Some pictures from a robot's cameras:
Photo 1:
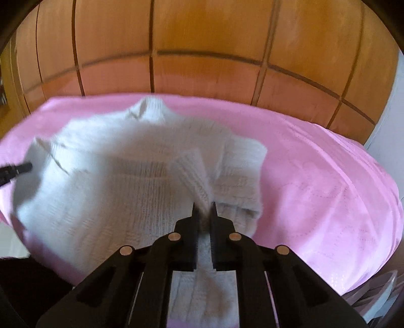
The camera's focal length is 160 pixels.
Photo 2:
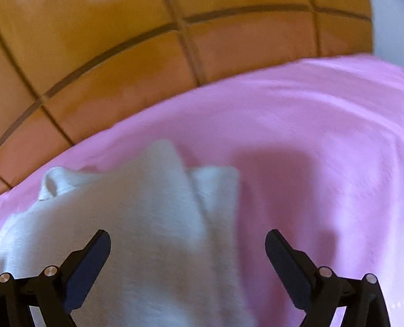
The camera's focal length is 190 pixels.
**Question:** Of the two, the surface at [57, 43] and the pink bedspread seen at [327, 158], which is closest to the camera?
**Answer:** The pink bedspread seen at [327, 158].

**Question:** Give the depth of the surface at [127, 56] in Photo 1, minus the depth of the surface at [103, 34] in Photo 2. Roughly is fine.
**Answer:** 113 millimeters.

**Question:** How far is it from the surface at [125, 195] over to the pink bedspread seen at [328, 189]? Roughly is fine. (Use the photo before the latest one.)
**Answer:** Around 341 millimeters.

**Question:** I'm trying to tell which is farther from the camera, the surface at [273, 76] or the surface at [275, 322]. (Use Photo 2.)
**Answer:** The surface at [273, 76].

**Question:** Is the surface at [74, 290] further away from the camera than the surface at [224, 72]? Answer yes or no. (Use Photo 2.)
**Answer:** No.

